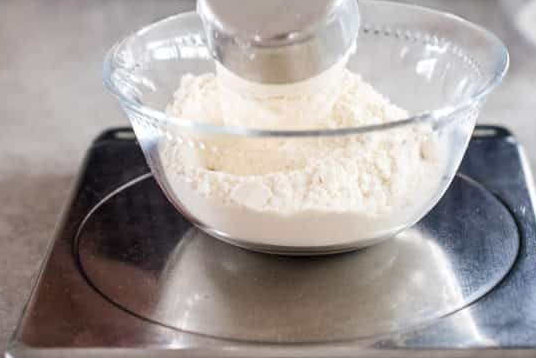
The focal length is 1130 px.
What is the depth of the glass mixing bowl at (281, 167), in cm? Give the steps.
Endpoints: (106, 81), (507, 53)
Real size ≈ 20.9 cm
Apparent size = √((507 − 106)² + (81 − 53)²) = 402 px
Distance = focal length × real size ÷ apparent size = 1130 × 20.9 ÷ 402 = 58.7 cm
